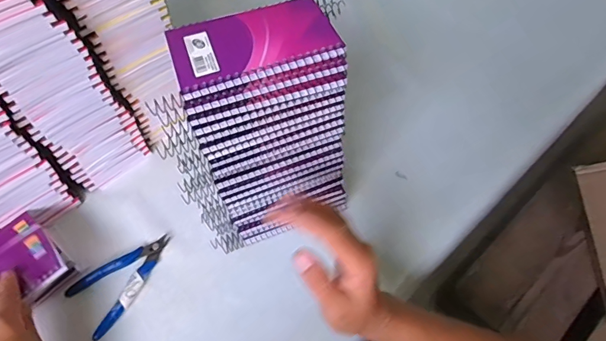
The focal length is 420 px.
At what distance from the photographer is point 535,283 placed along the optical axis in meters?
1.04

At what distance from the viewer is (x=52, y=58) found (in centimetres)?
38.8

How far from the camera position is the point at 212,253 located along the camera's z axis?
474 mm

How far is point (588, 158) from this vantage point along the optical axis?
1.33 metres

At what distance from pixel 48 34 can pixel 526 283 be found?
1107mm

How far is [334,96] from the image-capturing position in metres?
0.35

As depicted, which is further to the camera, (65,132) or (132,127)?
(132,127)

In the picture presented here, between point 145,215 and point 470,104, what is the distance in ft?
2.23

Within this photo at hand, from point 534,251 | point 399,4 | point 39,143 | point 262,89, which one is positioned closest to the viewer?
point 262,89

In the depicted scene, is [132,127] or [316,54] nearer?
[316,54]

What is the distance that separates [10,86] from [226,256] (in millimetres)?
271

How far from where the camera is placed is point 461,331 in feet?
1.20

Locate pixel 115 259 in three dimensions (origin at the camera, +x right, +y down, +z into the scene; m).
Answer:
(-0.217, 0.102, 0.476)

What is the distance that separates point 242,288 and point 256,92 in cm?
23.7

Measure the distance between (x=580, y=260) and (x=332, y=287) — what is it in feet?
3.24

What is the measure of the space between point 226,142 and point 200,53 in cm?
7.4

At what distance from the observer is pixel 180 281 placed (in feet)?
1.50

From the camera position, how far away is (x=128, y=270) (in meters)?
0.46

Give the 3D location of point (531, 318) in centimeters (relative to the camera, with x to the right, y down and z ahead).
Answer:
(54.2, 35.3, 100.3)

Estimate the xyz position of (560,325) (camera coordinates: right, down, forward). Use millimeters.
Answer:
(600, 360, 983)

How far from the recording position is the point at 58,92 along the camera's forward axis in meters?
0.41

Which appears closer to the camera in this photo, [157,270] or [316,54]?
[316,54]

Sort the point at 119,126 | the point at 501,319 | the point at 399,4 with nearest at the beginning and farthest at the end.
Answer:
the point at 119,126 < the point at 399,4 < the point at 501,319
